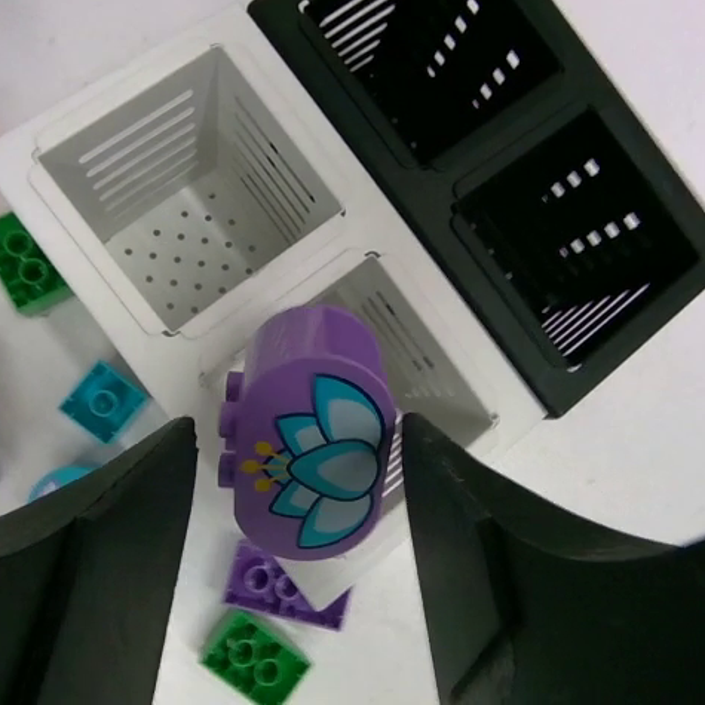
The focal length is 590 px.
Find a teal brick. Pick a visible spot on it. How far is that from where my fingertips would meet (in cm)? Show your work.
Where the fingertips would meet: pixel (298, 428), depth ~ 14.9 cm
Teal brick: pixel (104, 401), depth ~ 29.5 cm
Ahead = object depth - fingertip depth = 29.5 - 14.9 = 14.6 cm
Right of the fingertips ~ -10.3 cm
Down from the fingertips ~ 0.5 cm
Total distance = sqrt(ahead**2 + right**2 + down**2) = sqrt(14.6**2 + (-10.3)**2 + 0.5**2) = 17.9 cm
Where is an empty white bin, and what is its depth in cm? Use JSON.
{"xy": [161, 141], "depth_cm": 24.0}
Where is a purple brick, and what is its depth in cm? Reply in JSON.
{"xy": [272, 587], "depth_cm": 29.7}
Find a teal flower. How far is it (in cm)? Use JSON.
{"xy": [309, 423], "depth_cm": 14.3}
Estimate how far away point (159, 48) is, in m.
0.202
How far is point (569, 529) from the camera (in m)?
0.076
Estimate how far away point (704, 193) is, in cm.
38.7
